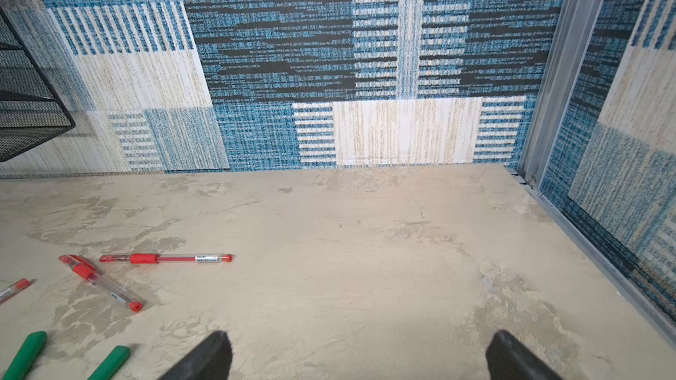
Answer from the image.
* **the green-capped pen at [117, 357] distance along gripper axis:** 7.5 centimeters.
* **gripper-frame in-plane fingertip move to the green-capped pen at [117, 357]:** Left: 19.7 centimeters, then down: 11.6 centimeters.
